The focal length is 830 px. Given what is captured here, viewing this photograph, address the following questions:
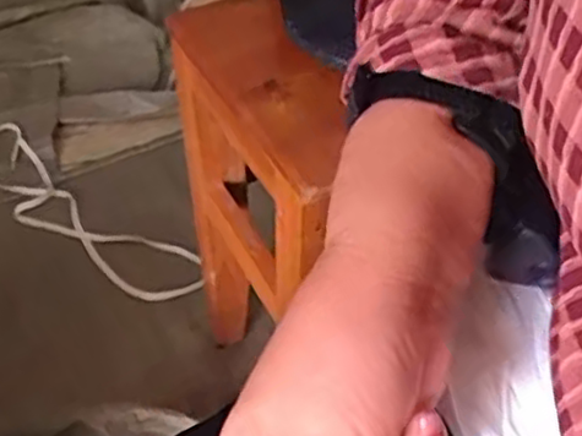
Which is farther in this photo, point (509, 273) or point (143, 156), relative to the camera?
point (143, 156)

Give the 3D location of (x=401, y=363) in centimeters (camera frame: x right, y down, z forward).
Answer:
(3.6, 4.7, 27.0)

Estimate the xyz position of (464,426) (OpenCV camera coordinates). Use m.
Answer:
(0.074, 0.088, 0.350)

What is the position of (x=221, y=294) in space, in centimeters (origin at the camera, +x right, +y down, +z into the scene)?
(-7.3, 8.0, 86.3)

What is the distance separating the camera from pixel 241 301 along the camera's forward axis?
0.894 meters

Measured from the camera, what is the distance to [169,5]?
1.499 metres

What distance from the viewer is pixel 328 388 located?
0.866ft

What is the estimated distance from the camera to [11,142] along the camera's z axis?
3.965 ft

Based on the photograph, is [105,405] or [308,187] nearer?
[308,187]

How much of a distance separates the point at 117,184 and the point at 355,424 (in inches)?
36.75

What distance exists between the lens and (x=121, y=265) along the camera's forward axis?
3.458ft

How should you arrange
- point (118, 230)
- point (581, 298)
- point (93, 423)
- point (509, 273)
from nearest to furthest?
point (581, 298) → point (509, 273) → point (93, 423) → point (118, 230)

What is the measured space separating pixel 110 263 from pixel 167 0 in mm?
629

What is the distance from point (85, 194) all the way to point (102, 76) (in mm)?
270

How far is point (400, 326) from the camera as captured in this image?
27.3 centimetres

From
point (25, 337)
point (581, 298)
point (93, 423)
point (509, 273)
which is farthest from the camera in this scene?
point (25, 337)

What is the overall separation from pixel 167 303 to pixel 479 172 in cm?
72.6

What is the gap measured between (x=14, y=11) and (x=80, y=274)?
0.660 metres

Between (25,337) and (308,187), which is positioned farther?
(25,337)

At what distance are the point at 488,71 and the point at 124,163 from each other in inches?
36.38

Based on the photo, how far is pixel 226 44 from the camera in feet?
2.071

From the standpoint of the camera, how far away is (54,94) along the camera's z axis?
51.13 inches

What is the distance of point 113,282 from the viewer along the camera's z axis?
3.446 feet
